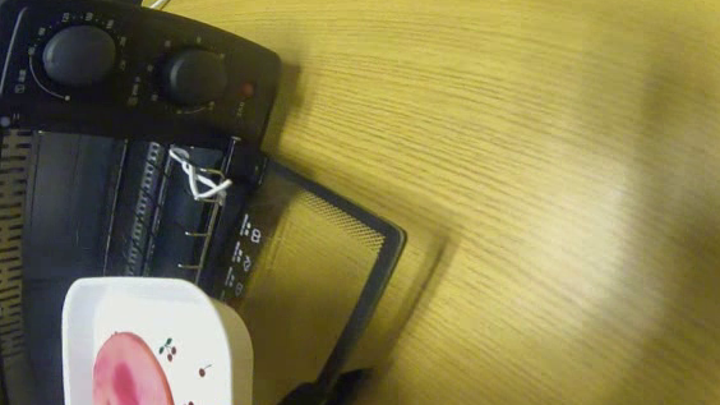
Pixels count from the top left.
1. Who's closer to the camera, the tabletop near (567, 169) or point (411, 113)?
tabletop near (567, 169)
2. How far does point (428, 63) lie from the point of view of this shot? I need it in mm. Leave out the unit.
204
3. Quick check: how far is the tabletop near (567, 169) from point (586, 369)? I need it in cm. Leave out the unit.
9.4
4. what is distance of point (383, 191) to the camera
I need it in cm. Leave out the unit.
21.9
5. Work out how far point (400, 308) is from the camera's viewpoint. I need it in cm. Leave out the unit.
20.6
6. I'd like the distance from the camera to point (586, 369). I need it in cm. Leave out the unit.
14.7
